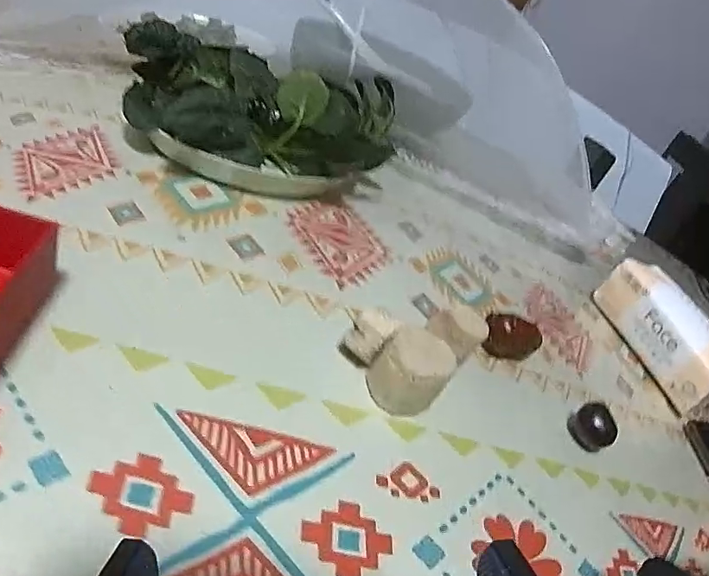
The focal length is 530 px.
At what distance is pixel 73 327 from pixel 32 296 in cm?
2.4

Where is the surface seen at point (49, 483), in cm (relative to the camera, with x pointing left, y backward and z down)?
(10.3, -14.8, 6.1)

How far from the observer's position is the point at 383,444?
0.739 ft

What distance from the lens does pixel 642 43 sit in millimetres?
1317

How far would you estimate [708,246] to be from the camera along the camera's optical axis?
4.661 feet

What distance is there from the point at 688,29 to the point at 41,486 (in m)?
1.835

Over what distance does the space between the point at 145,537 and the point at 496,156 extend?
0.442 meters

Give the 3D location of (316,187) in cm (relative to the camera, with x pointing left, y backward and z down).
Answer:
(2.4, -35.4, -6.9)

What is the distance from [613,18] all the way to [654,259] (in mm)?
985

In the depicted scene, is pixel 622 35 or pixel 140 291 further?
pixel 622 35

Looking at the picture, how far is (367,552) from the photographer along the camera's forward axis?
18.0cm

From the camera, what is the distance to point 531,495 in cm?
24.1

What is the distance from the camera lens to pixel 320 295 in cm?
28.8

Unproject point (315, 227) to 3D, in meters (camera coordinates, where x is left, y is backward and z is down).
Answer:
(0.025, -0.340, -0.039)

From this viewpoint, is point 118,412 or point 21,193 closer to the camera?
point 118,412

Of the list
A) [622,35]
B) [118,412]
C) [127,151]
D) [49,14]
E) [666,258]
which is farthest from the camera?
[622,35]

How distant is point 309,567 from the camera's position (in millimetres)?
166

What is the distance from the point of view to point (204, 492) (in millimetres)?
172

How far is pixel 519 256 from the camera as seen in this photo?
45.6cm

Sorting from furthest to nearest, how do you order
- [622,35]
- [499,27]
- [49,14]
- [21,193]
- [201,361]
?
[622,35], [499,27], [49,14], [21,193], [201,361]

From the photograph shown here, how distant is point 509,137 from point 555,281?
0.478 ft

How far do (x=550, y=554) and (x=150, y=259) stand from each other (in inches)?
9.61
